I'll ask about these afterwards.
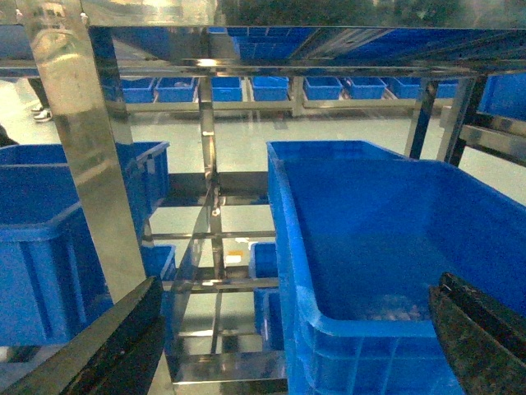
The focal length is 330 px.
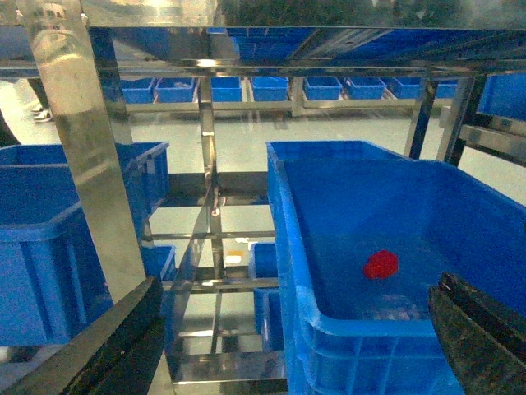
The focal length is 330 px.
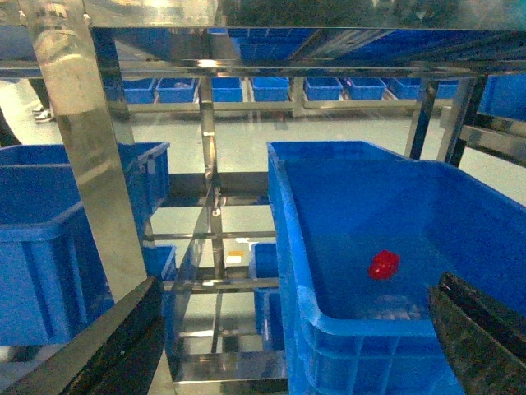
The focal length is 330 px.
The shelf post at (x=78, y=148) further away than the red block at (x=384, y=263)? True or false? False
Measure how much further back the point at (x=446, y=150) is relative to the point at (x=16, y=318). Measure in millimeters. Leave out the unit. 612
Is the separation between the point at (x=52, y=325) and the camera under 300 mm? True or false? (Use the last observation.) False
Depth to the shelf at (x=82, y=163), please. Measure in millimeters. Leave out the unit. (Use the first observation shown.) 240
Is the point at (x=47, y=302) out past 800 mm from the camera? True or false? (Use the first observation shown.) False
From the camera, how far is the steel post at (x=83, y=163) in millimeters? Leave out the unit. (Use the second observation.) 242
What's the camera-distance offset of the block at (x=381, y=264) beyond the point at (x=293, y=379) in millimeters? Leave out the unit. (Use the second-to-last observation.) 235
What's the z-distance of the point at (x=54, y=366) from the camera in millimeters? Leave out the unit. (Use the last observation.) 64
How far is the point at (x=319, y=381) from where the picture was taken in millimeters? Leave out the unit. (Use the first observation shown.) 269
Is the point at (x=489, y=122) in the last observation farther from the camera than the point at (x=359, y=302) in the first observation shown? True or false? True
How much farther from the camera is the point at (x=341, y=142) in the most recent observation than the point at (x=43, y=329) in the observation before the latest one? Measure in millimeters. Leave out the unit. 659
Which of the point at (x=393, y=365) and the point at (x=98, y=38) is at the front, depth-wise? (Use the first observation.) point at (x=98, y=38)
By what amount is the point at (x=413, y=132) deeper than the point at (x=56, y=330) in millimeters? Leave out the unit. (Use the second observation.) 602
